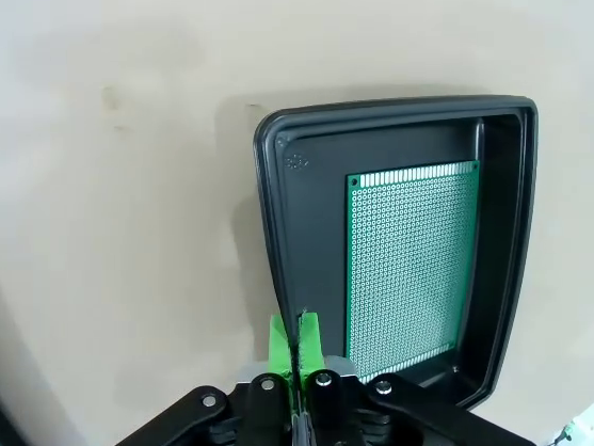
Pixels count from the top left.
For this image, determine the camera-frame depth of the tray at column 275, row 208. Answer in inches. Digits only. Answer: 4.8
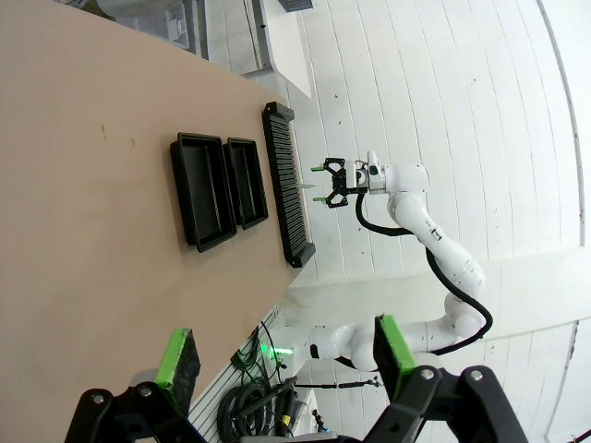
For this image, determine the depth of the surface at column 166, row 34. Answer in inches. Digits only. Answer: 70.1
